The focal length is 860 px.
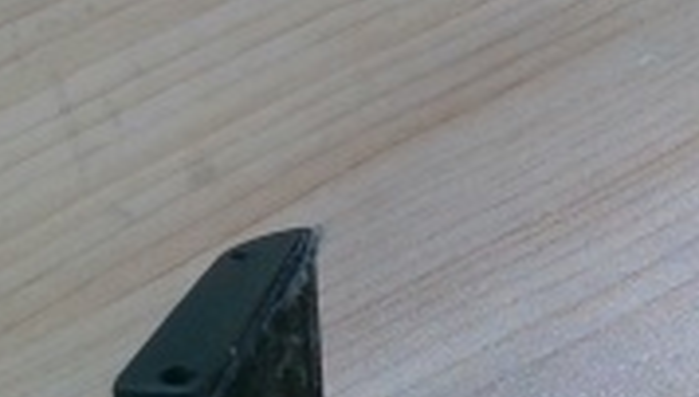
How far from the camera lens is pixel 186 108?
17.6 centimetres

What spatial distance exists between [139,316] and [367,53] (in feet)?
0.217

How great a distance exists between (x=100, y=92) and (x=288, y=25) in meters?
0.040

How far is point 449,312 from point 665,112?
0.054 m

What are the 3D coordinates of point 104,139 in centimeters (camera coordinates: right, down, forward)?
(-4.7, -1.1, 17.7)

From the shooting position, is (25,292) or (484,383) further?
(25,292)

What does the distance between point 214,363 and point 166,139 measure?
10.5 centimetres

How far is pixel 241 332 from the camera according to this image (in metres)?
0.079

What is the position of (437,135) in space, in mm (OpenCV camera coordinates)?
(17, -12, 159)

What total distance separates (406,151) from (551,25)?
1.53 inches

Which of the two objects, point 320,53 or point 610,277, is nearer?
point 610,277

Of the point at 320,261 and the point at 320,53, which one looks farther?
the point at 320,53

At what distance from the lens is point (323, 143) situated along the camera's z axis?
6.45 inches

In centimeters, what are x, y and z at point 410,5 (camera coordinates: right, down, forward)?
(1.3, -3.9, 17.5)

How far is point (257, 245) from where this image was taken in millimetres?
99

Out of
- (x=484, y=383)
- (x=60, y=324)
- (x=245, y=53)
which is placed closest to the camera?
(x=484, y=383)

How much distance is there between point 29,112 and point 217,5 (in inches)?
1.72

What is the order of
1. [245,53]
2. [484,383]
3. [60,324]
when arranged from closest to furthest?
[484,383]
[60,324]
[245,53]

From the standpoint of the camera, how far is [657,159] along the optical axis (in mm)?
146

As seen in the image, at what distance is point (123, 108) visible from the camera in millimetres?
179

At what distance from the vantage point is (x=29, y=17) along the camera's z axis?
0.650 feet

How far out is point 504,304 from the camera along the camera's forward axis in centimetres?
14.0

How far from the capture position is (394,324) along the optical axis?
14.3 centimetres
